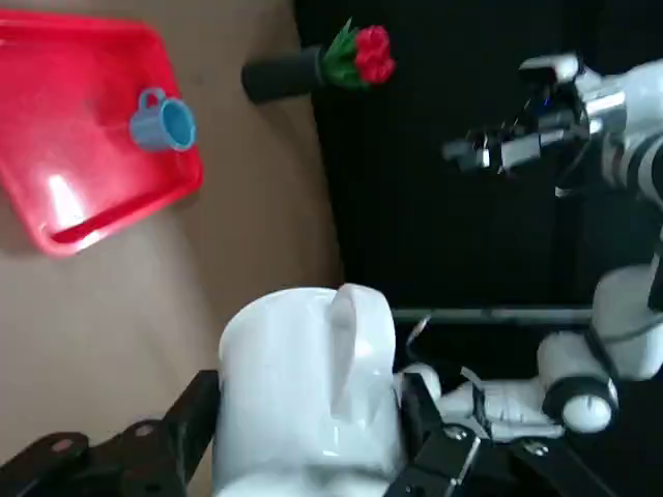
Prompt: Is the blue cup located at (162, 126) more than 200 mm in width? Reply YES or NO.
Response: NO.

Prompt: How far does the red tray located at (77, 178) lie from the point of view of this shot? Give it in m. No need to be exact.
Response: 0.53 m.

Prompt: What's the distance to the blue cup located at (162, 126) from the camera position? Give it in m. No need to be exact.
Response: 0.59 m.

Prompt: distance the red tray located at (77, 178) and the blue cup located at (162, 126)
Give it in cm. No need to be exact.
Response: 14 cm.

